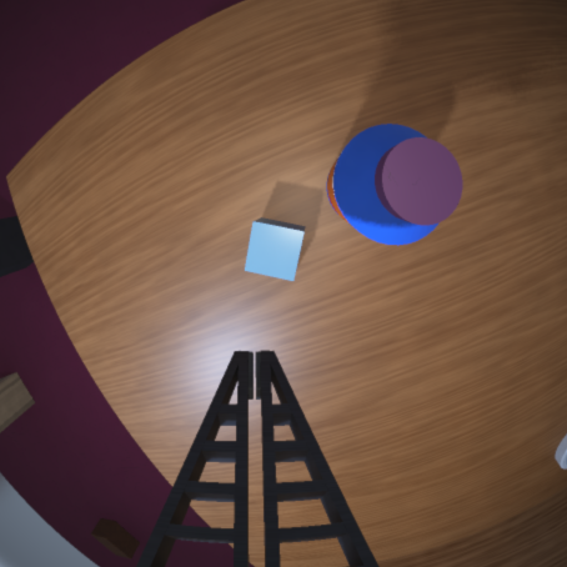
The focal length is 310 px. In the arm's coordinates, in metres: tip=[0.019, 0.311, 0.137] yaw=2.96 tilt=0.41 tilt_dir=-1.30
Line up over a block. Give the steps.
Block: pixel (274, 249)
Spot straight below the gripper: (284, 275)
Error right in the image ≈ -0.007 m
Error up in the image ≈ 0.017 m
Image right, in the arm's axes = (cos(yaw), sin(yaw)) = (cos(2.96), sin(2.96)) = (-0.984, 0.181)
Image up, in the arm's axes = (-sin(yaw), cos(yaw)) = (-0.181, -0.984)
Move = error right × image right + error up × image up = -0.007 × (-0.984, 0.181) + 0.017 × (-0.181, -0.984) = (0.004, -0.018) m
Target = tip + move = (0.019, 0.311) + (0.004, -0.018) = (0.023, 0.293) m
Distance to move = √(0.004² + (-0.018)²) = 0.018 m
Lined up already (within 0.02 m)? 0.018 < 0.02, so yes
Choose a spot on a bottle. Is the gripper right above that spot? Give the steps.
Bottle: pixel (400, 180)
Spot straight below the gripper: (284, 275)
Error right in the image ≈ 0.046 m
Error up in the image ≈ 0.059 m
Image right, in the arm's axes = (cos(yaw), sin(yaw)) = (cos(2.96), sin(2.96)) = (-0.984, 0.181)
Image up, in the arm's axes = (-sin(yaw), cos(yaw)) = (-0.181, -0.984)
Move = error right × image right + error up × image up = 0.046 × (-0.984, 0.181) + 0.059 × (-0.181, -0.984) = (-0.056, -0.050) m
Target = tip + move = (0.019, 0.311) + (-0.056, -0.050) = (-0.037, 0.261) m
Distance to move = √((-0.056)² + (-0.050)²) = 0.075 m
Lined up (within 0.02 m)? 0.075 ≥ 0.02, so no
